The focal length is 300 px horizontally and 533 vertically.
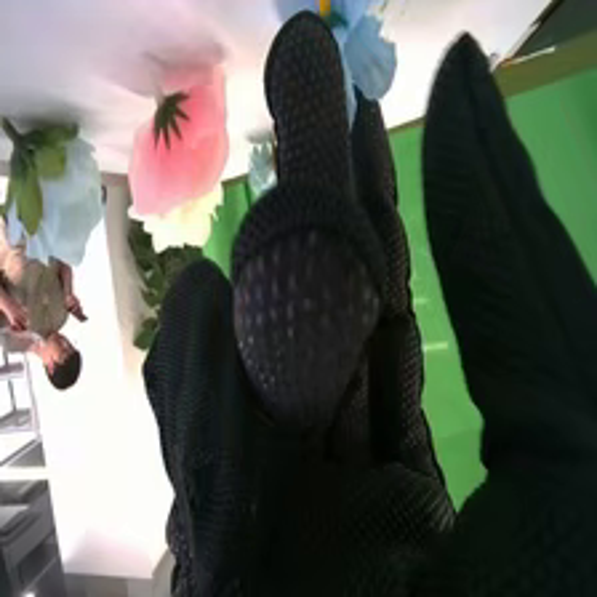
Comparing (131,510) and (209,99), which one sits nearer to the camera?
(209,99)

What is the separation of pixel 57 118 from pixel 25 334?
8.230 ft

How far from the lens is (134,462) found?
2.783m

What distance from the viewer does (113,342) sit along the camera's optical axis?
266.9 cm

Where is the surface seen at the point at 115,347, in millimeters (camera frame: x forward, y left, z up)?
(2675, 1659, -259)

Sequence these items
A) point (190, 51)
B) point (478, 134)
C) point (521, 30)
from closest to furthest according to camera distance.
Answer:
point (478, 134) < point (190, 51) < point (521, 30)

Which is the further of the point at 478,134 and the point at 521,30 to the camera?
the point at 521,30

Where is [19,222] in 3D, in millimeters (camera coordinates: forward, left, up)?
(143, 135, 20)

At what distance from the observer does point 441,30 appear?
16.2cm

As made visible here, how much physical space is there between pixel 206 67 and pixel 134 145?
39 mm

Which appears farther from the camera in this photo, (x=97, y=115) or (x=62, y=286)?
(x=62, y=286)

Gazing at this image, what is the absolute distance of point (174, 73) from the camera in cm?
13.7

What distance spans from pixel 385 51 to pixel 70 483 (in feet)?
12.301

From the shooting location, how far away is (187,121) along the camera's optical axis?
0.127m

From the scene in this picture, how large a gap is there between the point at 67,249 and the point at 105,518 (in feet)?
11.372

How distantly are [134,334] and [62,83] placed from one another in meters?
3.014

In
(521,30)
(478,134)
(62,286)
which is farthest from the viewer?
(62,286)

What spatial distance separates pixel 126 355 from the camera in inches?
106.18

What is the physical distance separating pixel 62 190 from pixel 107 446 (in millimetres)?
3238

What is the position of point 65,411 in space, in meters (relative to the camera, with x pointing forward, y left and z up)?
(2.795, 2.213, -0.609)

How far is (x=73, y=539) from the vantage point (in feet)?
9.728

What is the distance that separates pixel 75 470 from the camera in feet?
9.388

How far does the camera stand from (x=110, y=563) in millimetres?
2908
